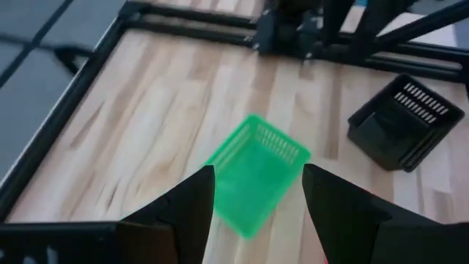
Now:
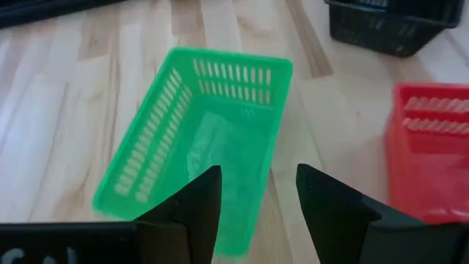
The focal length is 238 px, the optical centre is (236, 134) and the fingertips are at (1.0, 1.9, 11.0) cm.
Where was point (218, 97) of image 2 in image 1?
[264, 145]
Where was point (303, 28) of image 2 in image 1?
[333, 121]
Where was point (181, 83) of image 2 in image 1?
[247, 131]
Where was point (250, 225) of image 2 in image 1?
[259, 222]
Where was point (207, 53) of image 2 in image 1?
[267, 125]
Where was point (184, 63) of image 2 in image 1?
[253, 123]
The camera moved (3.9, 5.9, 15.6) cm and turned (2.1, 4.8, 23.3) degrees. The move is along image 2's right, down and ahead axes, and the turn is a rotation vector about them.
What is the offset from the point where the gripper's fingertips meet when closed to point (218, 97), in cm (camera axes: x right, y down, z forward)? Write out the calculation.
Match in image 1: (264, 145)
Lens distortion: small
Without the rotation = (264, 145) rotated by (-2.1, -4.8, -23.3) degrees = (248, 145)
Shift in y = 145 - 97 = 48 px
Pixels from centre = 145 - 134 = 11 px
Depth = (focal length · move down - pixels from centre · move ahead) / shift = (238 · 5.9 - 11 · 15.6) / 48 = (1404.2 - 171.6) / 48 = 1232.6 / 48 = 25.7 cm
Right of the camera = (x - centre x) · depth / focal length = (218 - 236) · 25.7 / 238 = -1.9 cm
Down from the camera = (y - centre y) · depth / focal length = (97 - 134) · 25.7 / 238 = -4.0 cm
From the fingertips = (right, down, depth) - fingertips = (-1.9, -4.0, 25.7) - (1.0, 1.9, 11.0) = (-2.9, -5.9, 14.7) cm
Would closing now pinch that exact spot? no
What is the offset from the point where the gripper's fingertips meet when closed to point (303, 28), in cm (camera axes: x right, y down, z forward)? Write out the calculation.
Match in image 1: (333, 121)
Lens distortion: small
Without the rotation = (333, 121) rotated by (-2.1, -4.8, -23.3) degrees = (300, 98)
Shift in y = 98 - 28 = 70 px
Pixels from centre = 98 - 134 = -36 px
Depth = (focal length · move down - pixels from centre · move ahead) / shift = (238 · 5.9 - (-36) · 15.6) / 70 = (1404.2 - (-561.6)) / 70 = 1965.8 / 70 = 28.1 cm
Right of the camera = (x - centre x) · depth / focal length = (303 - 236) · 28.1 / 238 = 7.9 cm
Down from the camera = (y - centre y) · depth / focal length = (28 - 134) · 28.1 / 238 = -12.5 cm
From the fingertips = (right, down, depth) - fingertips = (7.9, -12.5, 28.1) - (1.0, 1.9, 11.0) = (6.9, -14.4, 17.1) cm
Would closing now pinch that exact spot? no
